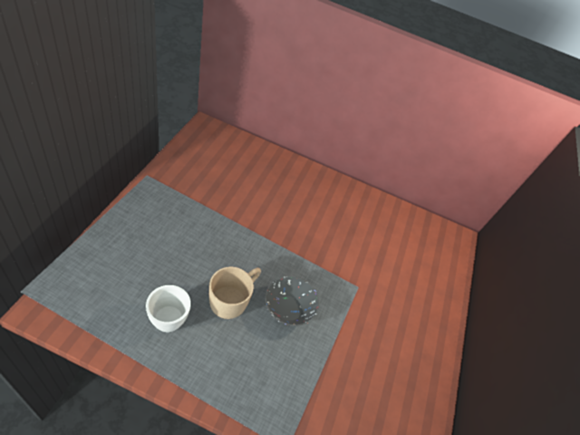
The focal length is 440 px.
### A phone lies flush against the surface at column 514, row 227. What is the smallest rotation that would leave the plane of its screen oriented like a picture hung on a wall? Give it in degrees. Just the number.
0

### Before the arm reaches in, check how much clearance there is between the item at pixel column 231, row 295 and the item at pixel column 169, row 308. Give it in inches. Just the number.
1.6

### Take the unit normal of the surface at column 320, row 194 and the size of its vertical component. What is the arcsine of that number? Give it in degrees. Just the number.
90

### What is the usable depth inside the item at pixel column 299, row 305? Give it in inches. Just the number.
1.5

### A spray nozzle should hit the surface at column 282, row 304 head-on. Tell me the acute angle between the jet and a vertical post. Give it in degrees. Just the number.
2

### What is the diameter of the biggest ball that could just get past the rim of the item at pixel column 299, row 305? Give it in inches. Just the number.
4.3

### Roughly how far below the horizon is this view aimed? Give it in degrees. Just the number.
50

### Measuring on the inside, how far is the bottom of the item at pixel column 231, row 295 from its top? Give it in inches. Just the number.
2.7

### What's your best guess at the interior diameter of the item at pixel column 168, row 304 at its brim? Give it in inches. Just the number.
2.9

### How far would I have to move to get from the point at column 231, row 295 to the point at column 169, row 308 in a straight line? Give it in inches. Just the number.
5.2

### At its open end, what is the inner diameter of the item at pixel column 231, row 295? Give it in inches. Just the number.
3.2

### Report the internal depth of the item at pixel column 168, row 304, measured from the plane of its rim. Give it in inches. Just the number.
2.3

